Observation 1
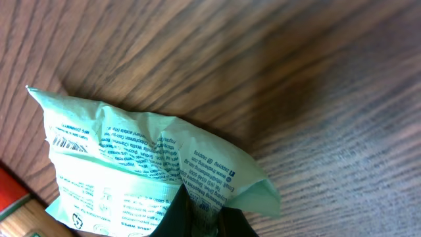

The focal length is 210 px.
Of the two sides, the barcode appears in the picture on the left.
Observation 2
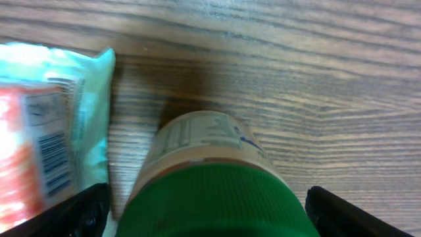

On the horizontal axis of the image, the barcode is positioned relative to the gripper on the left.
